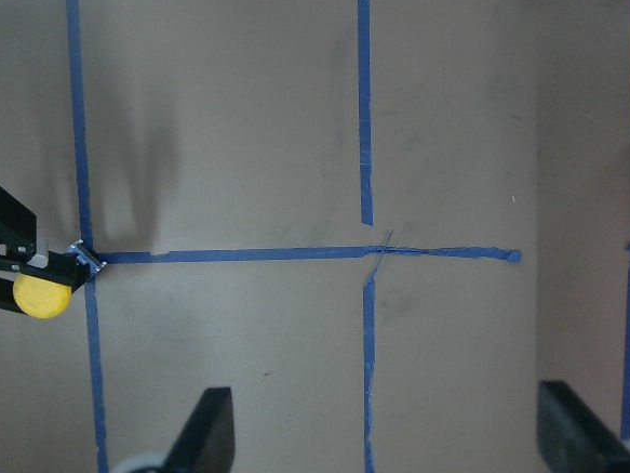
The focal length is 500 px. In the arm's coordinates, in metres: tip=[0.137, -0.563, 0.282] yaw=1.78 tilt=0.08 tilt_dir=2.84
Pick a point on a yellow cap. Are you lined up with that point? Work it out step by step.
Yellow cap: at (41, 299)
Spot straight below the gripper: (349, 269)
Error right in the picture: about -0.222 m
Error up in the picture: about -0.005 m
Picture right, in the arm's axes = (cos(yaw), sin(yaw)) = (cos(1.78), sin(1.78)) = (-0.208, 0.978)
Picture up, in the arm's axes = (-sin(yaw), cos(yaw)) = (-0.978, -0.208)
Move = error right * picture right + error up * picture up = -0.222 * (-0.208, 0.978) + (-0.005) * (-0.978, -0.208) = (0.051, -0.216) m
Target = tip + move = (0.137, -0.563) + (0.051, -0.216) = (0.188, -0.779) m
Length of the move = sqrt(0.051^2 + (-0.216)^2) = 0.222 m
Lined up (within 0.02 m)? 0.222 >= 0.02, so no
